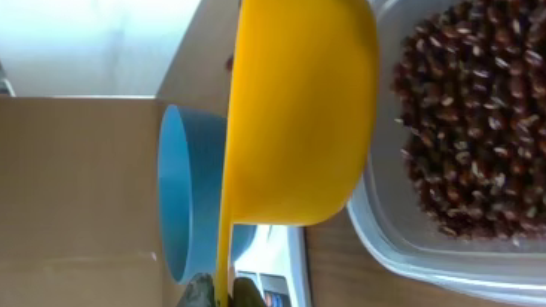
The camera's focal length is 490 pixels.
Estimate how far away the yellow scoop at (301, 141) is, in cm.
10.7
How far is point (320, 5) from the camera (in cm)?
10.4
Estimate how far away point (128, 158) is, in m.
1.263
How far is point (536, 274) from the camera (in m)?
0.121
